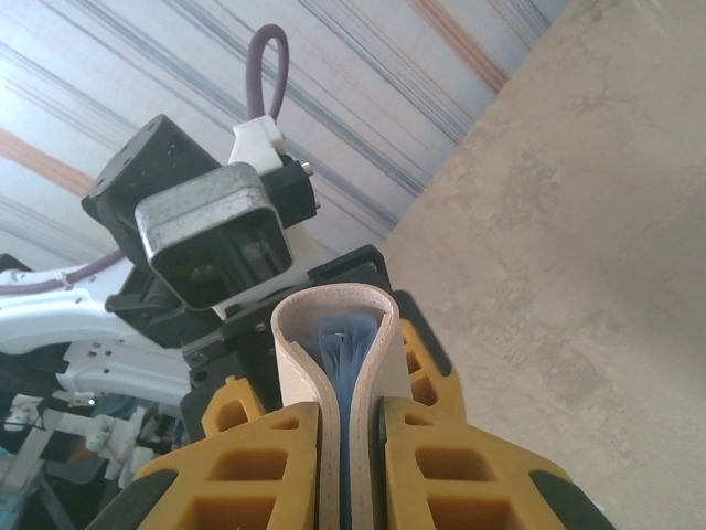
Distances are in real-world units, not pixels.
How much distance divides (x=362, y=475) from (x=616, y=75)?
0.581m

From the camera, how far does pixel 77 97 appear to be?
0.593m

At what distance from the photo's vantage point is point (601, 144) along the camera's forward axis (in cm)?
46.3

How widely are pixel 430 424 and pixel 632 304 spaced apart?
351 millimetres

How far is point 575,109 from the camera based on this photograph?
521 millimetres

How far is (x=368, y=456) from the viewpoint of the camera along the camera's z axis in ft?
0.237

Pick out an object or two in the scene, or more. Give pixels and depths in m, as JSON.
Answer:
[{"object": "card holder", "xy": [331, 320], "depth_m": 0.110}]

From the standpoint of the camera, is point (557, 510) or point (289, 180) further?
point (289, 180)

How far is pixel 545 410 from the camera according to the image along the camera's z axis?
1.209 feet

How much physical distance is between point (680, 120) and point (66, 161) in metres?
0.752

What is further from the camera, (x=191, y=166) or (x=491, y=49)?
(x=491, y=49)

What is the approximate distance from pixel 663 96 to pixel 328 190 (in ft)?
1.543

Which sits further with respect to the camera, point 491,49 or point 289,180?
point 491,49

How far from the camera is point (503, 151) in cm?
59.4

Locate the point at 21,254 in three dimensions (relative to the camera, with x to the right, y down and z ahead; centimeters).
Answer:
(-50.6, -1.2, 66.2)

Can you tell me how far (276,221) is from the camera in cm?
14.1

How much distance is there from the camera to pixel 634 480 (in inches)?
11.59

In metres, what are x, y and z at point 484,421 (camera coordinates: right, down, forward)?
(0.128, 0.151, 0.411)
